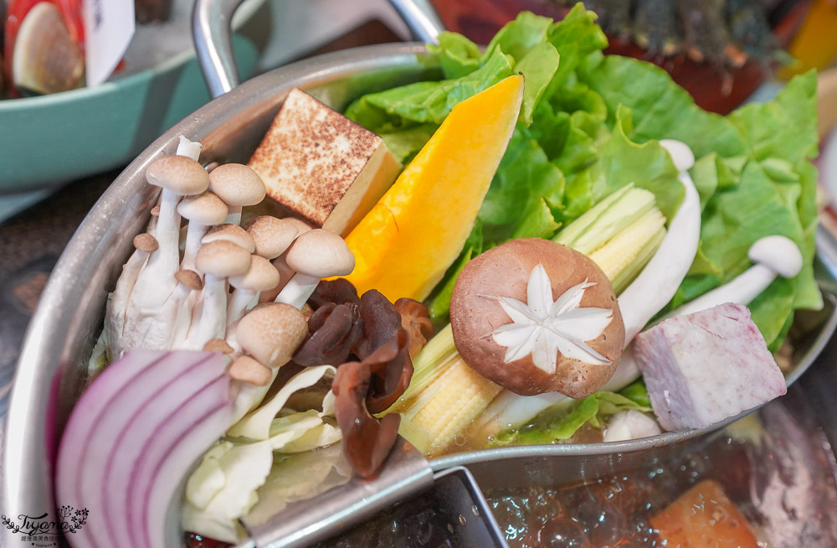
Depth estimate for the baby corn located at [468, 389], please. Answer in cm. 22 centimetres.
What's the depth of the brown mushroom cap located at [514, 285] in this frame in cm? 20 centimetres.
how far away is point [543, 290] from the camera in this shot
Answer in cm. 20 centimetres.
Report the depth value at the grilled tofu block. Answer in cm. 22 centimetres.
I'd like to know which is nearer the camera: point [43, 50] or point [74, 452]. Point [74, 452].
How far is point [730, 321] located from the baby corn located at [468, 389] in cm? 8 centimetres.
